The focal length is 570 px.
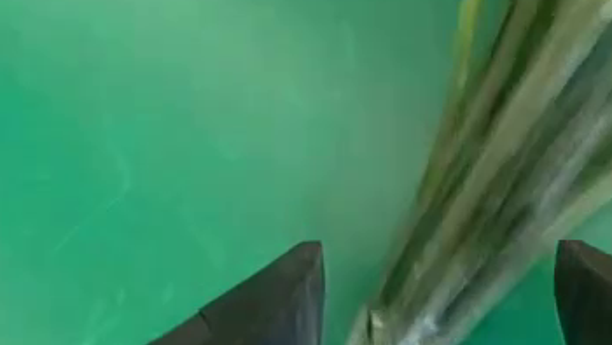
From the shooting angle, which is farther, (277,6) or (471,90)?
(277,6)

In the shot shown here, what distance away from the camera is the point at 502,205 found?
0.11 m

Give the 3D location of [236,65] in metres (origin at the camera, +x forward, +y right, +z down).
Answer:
(0.145, -0.017, -0.027)

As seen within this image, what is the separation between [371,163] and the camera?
5.13 inches

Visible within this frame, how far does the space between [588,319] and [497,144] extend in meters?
0.04

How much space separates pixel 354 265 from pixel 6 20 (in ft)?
0.39

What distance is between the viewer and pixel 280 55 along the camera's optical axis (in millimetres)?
142

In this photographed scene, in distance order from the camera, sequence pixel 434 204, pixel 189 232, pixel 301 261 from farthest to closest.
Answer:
pixel 189 232
pixel 434 204
pixel 301 261

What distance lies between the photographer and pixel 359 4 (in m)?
0.14

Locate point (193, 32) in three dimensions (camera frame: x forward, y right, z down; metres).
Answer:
(0.151, -0.028, -0.036)

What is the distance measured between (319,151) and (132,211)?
0.05 metres

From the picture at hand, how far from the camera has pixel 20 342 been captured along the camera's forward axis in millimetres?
148

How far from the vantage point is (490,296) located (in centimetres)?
11.2

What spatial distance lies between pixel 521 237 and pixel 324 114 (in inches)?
2.13

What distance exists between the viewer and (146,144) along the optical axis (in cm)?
14.8

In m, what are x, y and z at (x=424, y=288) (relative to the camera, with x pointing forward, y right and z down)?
(0.112, 0.024, 0.023)

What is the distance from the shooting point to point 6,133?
0.16 metres

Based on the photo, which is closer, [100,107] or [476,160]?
[476,160]

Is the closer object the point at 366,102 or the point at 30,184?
the point at 366,102

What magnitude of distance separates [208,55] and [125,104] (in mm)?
25

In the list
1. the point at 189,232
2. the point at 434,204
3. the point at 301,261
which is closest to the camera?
the point at 301,261

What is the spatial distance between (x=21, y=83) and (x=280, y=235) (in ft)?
0.28

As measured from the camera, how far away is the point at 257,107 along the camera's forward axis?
141 mm
